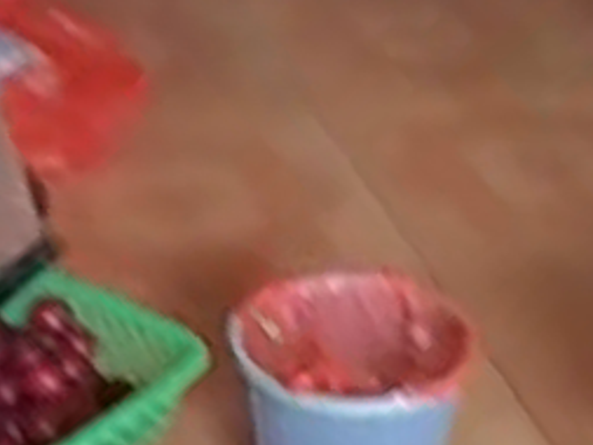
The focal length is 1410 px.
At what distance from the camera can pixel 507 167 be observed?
91.00 inches

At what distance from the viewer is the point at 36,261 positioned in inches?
37.73

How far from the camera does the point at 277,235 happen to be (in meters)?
2.085

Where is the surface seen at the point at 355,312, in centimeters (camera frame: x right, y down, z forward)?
(6.1, 9.3, 146.3)

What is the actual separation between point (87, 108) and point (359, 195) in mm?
401

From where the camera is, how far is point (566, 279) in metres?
1.847

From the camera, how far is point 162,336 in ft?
3.164

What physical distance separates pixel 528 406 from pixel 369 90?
92.3 cm

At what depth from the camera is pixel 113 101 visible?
1.925 m

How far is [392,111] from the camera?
2.419 metres

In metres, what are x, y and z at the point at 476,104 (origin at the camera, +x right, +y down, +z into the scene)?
(0.310, -0.203, 2.435)

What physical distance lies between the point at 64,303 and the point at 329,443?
450mm

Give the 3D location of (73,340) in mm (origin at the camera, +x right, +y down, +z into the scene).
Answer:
(-144, 78, 950)

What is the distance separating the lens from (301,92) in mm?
2453

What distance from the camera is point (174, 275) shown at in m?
2.107
